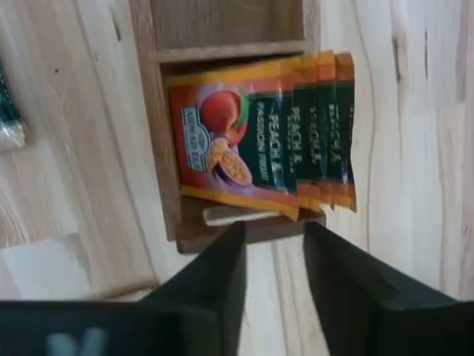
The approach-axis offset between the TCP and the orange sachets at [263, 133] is 0.035 meters.
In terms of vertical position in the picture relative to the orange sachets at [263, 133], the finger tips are further down.
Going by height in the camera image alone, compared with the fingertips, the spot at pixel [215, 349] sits lower.
